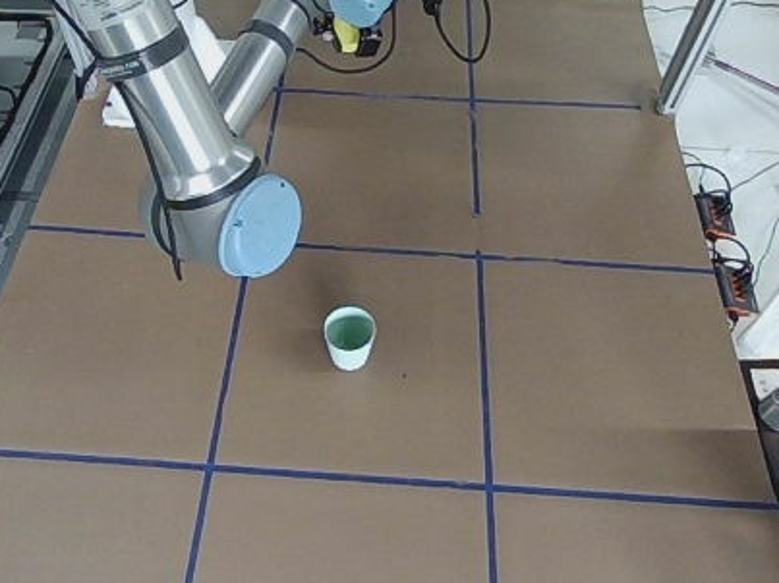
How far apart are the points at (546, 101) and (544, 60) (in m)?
0.14
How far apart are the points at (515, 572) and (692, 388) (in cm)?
40.9
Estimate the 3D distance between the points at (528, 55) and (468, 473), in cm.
95.9
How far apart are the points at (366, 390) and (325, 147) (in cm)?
51.7
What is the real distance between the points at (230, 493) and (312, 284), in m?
0.36
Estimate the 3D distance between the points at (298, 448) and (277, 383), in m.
0.11
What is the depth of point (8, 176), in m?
2.37
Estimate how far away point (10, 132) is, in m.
2.44
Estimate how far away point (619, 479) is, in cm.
101.5
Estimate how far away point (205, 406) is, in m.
1.08
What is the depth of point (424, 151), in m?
1.38
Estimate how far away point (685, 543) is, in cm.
96.2
